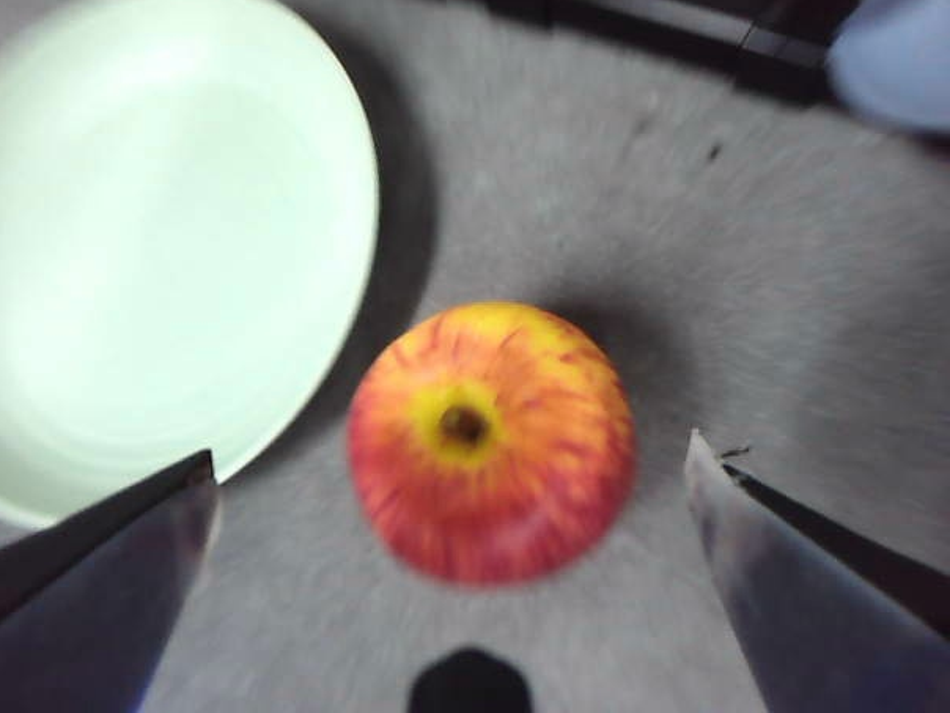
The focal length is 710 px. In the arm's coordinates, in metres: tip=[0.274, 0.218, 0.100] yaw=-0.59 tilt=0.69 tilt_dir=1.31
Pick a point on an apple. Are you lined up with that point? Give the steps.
Apple: pixel (491, 438)
Where the gripper would land if lowered straight down: (489, 481)
Error right in the image ≈ 0.001 m
Error up in the image ≈ 0.010 m
Image right, in the arm's axes = (cos(yaw), sin(yaw)) = (cos(-0.59), sin(-0.59)) = (0.831, -0.556)
Image up, in the arm's axes = (-sin(yaw), cos(yaw)) = (0.556, 0.831)
Move = error right × image right + error up × image up = 0.001 × (0.831, -0.556) + 0.010 × (0.556, 0.831) = (0.006, 0.008) m
Goal = tip + move = (0.274, 0.218) + (0.006, 0.008) = (0.280, 0.226) m
Distance to move = √(0.006² + 0.008²) = 0.010 m
Lined up (within 0.02 m)? 0.010 < 0.02, so yes
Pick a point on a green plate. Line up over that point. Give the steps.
Green plate: pixel (132, 225)
Where the gripper would land if lowered straight down: (489, 481)
Error right in the image ≈ -0.149 m
Error up in the image ≈ 0.101 m
Image right, in the arm's axes = (cos(yaw), sin(yaw)) = (cos(-0.59), sin(-0.59)) = (0.831, -0.556)
Image up, in the arm's axes = (-sin(yaw), cos(yaw)) = (0.556, 0.831)
Move = error right × image right + error up × image up = -0.149 × (0.831, -0.556) + 0.101 × (0.556, 0.831) = (-0.068, 0.167) m
Goal = tip + move = (0.274, 0.218) + (-0.068, 0.167) = (0.206, 0.385) m
Distance to move = √((-0.068)² + 0.167²) = 0.180 m
Lined up before moving (within 0.02 m)? 0.180 ≥ 0.02, so no
